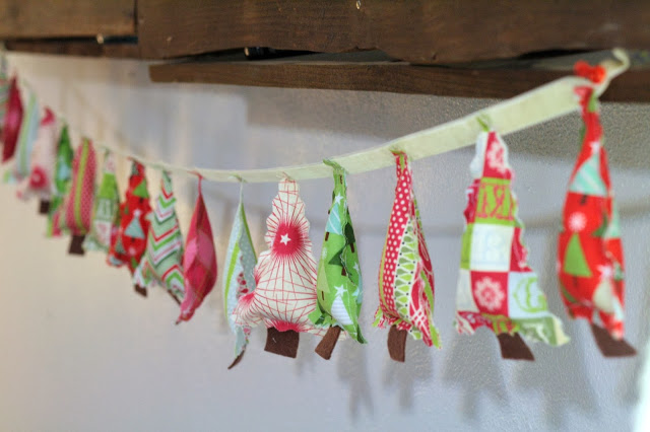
Who is nearer to the camera, the point at (281,346) or the point at (495,214)?
point at (495,214)

The green patterned fabric tree at (337,273) is how far from the camera? Answer in millimetres. Just the number.
721

How far does the fabric christmas tree garland at (592,239) lie from the point of view of this shot? Answer in millimetres. Just the number.
585

For the log: distance between the green patterned fabric tree at (337,273) and the fabric christmas tree garland at (592,239)? Answer in millimetres. Just the number.
186

i need the depth for the point at (202,152)
Answer in millimetres. Just the number.
1076

Find the depth of the point at (440,32). Answer in millimetres. Just the number.
680

